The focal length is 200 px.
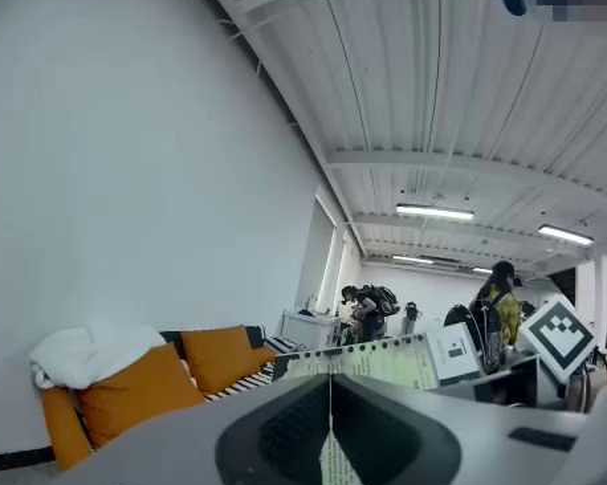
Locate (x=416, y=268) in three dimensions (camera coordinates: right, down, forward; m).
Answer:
(3.052, 0.627, 4.894)

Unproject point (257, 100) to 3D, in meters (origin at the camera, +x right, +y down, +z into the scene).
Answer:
(-0.398, -1.214, 1.577)

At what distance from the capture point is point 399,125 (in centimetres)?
188.9

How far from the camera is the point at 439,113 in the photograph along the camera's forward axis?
1.579 metres

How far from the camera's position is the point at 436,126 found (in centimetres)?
172.8

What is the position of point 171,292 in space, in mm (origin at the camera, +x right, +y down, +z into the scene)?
(-758, 257, 1029)

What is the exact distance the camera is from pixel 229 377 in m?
1.015

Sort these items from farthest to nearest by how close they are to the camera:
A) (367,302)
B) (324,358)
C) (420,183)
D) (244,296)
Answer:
1. (420,183)
2. (367,302)
3. (244,296)
4. (324,358)

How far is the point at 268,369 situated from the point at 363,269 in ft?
14.873

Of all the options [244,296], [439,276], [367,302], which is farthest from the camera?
[439,276]

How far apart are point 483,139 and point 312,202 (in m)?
2.144

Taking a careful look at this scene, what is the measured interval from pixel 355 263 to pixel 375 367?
5371 millimetres

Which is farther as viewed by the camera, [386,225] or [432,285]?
[432,285]

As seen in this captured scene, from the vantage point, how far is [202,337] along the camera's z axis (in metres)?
1.049

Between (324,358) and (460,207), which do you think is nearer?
(324,358)

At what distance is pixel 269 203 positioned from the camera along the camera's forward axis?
6.106ft

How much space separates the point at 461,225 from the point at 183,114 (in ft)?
14.362

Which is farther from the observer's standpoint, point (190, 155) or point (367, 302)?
point (367, 302)

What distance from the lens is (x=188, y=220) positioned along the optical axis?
1142 millimetres

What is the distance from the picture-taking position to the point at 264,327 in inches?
69.13

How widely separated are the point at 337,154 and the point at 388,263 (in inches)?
149.52

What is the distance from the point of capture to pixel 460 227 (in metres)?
3.280

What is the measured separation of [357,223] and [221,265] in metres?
3.247
